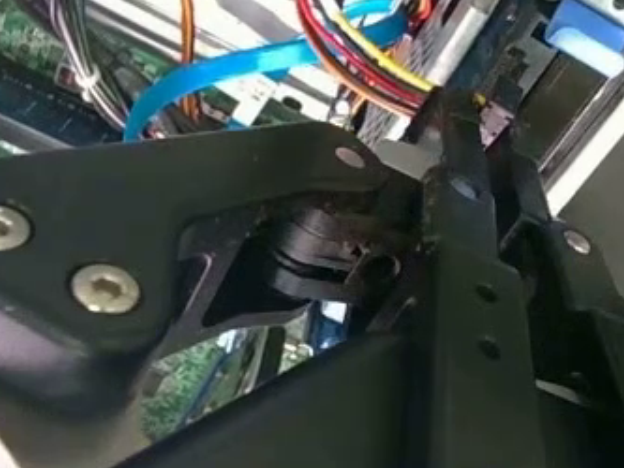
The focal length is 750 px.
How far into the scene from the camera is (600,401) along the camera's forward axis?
8.8 cm

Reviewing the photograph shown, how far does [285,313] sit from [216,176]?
2.5cm

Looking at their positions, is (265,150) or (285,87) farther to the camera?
(285,87)

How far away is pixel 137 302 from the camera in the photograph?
7.4 centimetres

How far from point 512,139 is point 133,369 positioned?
0.104 m

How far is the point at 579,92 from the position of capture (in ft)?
0.504

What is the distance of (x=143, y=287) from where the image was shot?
0.248ft

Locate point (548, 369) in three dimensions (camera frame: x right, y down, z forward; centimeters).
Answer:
(3.4, 2.0, 10.5)

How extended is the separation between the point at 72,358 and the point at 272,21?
0.263 m

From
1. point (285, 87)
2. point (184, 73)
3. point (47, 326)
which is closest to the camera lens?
point (47, 326)

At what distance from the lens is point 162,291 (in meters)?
0.076

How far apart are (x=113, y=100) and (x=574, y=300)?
0.630 ft

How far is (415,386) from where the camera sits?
7.7cm

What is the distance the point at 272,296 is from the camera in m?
0.109

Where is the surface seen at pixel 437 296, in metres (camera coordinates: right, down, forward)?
(0.014, 0.007, 0.085)

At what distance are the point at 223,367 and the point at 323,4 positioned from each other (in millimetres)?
262

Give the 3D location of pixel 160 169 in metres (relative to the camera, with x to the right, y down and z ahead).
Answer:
(-0.018, -0.008, 0.091)

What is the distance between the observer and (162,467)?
0.210 feet

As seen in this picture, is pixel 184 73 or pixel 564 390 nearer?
pixel 564 390

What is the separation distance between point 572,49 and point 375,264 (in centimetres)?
6.5

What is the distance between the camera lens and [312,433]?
0.072 m

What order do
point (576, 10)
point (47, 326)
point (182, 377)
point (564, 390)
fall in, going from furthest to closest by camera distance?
point (182, 377)
point (576, 10)
point (564, 390)
point (47, 326)

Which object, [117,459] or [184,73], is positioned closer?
[117,459]
